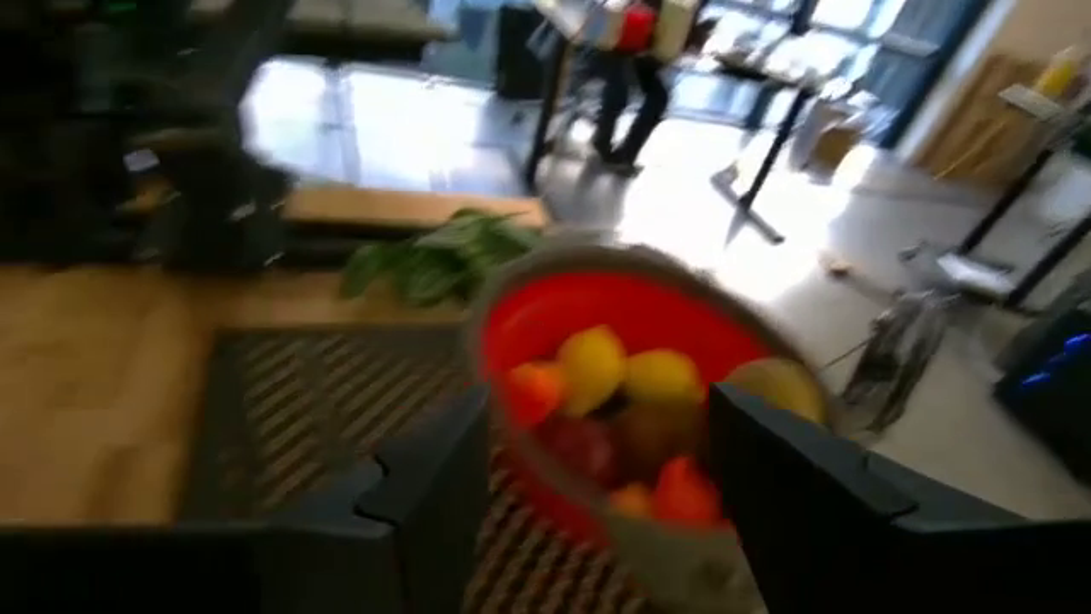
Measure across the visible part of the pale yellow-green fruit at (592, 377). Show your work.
Real size ≈ 4.8 cm
Edges: (588, 329), (596, 407)
Size in pixels = sqrt((596 - 588)^2 + (407 - 329)^2) = 78 px
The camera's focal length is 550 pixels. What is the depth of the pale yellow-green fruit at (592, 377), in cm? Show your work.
Depth = focal length * real size / size in pixels = 550 * 4.8 / 78 = 33.8 cm
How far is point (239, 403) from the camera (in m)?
0.44
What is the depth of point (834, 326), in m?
2.42
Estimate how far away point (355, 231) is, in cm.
65.1
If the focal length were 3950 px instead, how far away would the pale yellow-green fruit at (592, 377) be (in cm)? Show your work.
Depth = focal length * real size / size in pixels = 3950 * 4.8 / 78 = 243.1 cm
